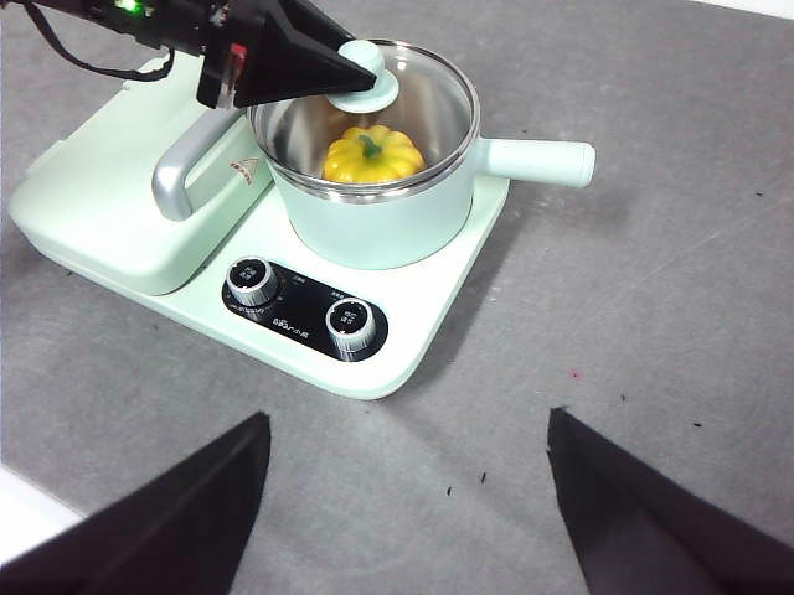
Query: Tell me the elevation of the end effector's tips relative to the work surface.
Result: 286 millimetres
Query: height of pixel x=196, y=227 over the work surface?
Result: 85 millimetres
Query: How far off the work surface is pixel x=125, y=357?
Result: 0 millimetres
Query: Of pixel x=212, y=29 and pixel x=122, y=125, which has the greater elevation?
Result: pixel x=212, y=29
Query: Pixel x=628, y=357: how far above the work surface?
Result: 0 millimetres
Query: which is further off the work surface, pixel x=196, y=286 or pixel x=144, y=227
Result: pixel x=144, y=227
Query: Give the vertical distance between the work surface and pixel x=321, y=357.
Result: 56 millimetres
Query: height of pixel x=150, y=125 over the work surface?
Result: 90 millimetres
